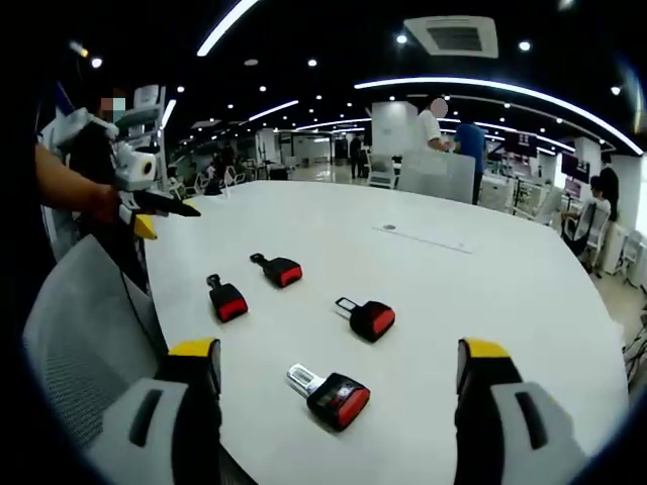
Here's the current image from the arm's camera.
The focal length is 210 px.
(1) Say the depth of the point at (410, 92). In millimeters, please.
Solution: Roughly 4041 mm from the viewpoint.
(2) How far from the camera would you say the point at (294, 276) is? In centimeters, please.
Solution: It's roughly 36.9 cm from the lens.
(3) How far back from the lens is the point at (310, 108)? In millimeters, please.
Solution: About 5436 mm.
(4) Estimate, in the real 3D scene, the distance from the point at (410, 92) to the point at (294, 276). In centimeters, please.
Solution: It comes to 578.6 cm.
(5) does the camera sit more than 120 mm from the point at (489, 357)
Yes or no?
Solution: No.
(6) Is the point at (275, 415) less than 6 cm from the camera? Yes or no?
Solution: No.
